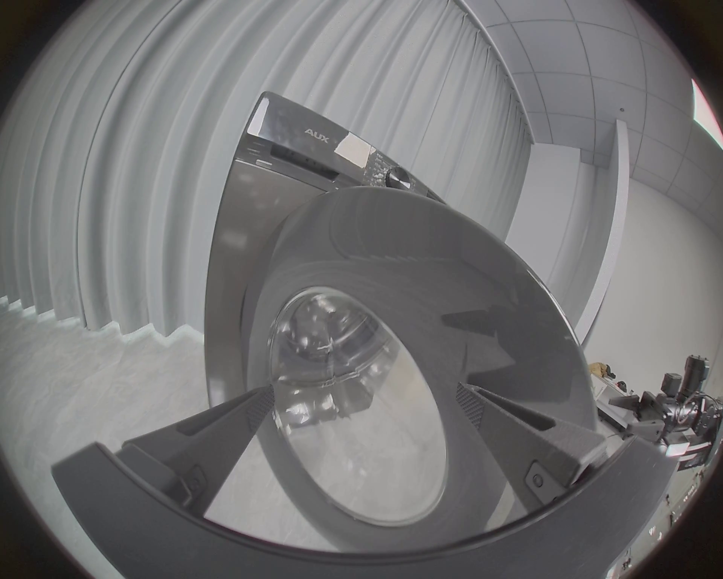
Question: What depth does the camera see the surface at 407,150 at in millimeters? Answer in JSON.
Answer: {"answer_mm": 940}

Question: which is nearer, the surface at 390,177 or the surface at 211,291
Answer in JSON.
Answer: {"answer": "surface at 211,291"}

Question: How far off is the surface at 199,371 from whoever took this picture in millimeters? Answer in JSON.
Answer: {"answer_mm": 607}

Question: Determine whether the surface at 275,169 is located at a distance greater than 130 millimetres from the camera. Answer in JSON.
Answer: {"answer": true}

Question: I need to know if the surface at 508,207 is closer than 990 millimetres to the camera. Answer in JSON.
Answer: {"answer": false}

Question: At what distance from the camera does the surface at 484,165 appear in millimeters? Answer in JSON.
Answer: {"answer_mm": 1327}

